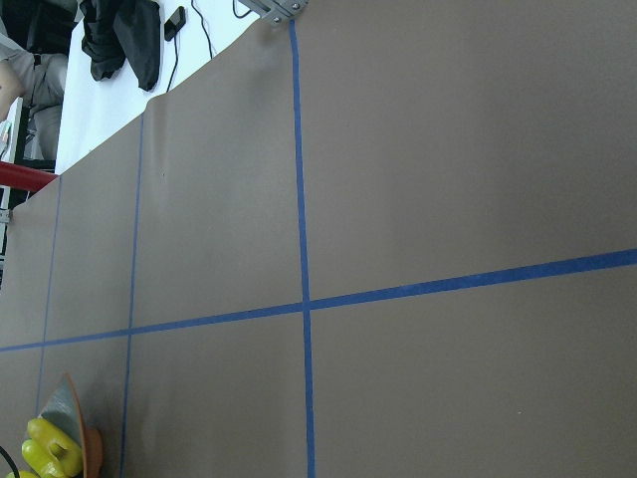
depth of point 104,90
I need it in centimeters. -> It's about 128.0 centimeters away.
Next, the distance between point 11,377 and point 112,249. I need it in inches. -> They're about 22.4 inches apart.
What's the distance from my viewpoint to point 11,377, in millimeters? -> About 1126 millimeters.
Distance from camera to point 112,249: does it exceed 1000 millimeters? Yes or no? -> no
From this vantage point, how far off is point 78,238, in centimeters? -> It's 97.4 centimeters away.
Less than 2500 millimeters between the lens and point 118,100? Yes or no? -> yes
